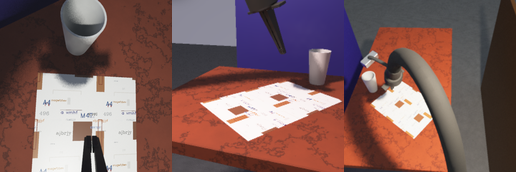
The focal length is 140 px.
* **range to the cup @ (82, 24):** 257 mm
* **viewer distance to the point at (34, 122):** 264 mm
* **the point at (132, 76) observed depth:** 309 mm
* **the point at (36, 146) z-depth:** 260 mm
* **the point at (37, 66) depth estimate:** 276 mm
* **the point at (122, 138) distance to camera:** 290 mm
